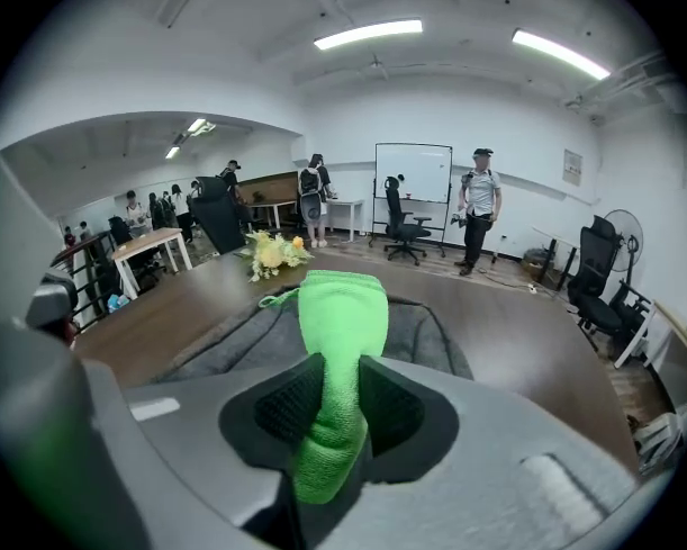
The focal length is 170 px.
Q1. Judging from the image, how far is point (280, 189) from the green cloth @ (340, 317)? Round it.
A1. The Euclidean distance from point (280, 189) to the green cloth @ (340, 317) measures 446 centimeters.

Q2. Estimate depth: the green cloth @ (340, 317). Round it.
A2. The z-distance from the camera to the green cloth @ (340, 317) is 11 centimeters.

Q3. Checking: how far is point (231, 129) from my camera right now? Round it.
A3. The distance from the camera to point (231, 129) is 314 centimeters.

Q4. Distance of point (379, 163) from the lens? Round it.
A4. The depth at point (379, 163) is 239 centimeters.

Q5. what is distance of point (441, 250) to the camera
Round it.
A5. Point (441, 250) has a depth from the camera of 263 centimeters.

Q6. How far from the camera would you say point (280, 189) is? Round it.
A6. From where the picture was taken, point (280, 189) is about 373 centimeters away.

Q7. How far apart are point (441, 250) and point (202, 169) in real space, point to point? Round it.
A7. The actual distance between point (441, 250) and point (202, 169) is close to 776 centimeters.

